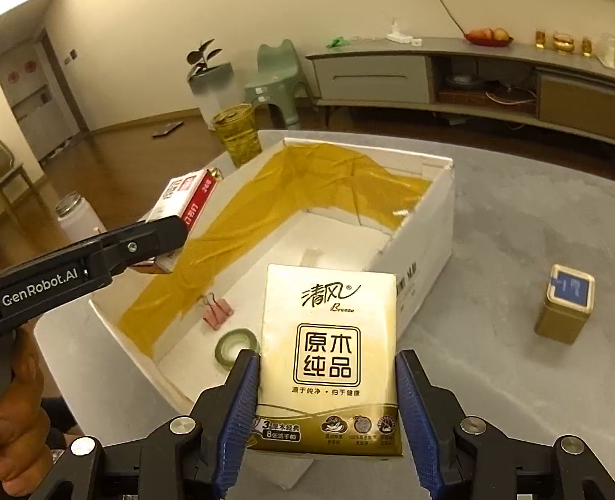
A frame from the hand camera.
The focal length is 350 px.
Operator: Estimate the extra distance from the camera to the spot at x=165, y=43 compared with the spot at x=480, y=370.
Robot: 6.9 ft
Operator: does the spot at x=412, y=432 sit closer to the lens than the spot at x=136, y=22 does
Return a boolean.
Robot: true
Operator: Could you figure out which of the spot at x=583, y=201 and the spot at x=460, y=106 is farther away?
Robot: the spot at x=460, y=106
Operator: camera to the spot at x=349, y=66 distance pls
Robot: 5.0 ft
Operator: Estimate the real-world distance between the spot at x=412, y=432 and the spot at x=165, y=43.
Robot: 10.4 ft
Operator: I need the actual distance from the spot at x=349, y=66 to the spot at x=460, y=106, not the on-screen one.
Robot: 1.8 ft
